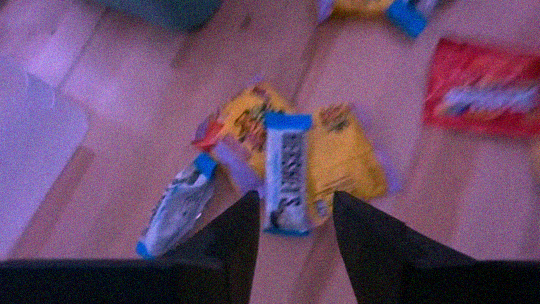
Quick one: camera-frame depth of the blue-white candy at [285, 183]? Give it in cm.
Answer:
18.9 centimeters
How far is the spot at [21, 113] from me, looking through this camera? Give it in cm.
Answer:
25.2 centimeters
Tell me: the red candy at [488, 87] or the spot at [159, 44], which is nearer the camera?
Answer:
the red candy at [488, 87]
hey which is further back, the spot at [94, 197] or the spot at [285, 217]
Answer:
the spot at [94, 197]
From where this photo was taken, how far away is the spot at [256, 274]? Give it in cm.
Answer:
20.0 centimeters
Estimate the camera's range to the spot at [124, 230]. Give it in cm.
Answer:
21.8 centimeters
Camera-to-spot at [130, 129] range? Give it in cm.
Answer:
23.7 centimeters
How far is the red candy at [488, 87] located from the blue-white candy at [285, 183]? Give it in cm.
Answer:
16.4 centimeters
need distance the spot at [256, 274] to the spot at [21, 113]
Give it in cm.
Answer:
26.0 centimeters
